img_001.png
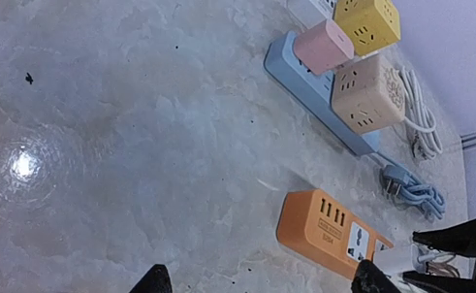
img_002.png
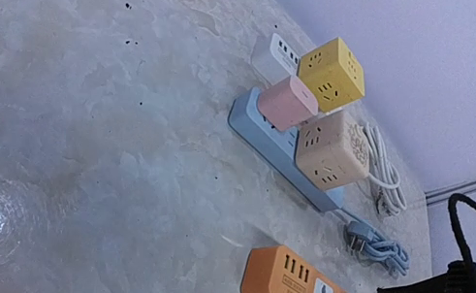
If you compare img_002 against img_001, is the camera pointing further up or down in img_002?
Up
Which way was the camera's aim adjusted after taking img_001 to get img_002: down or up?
Up
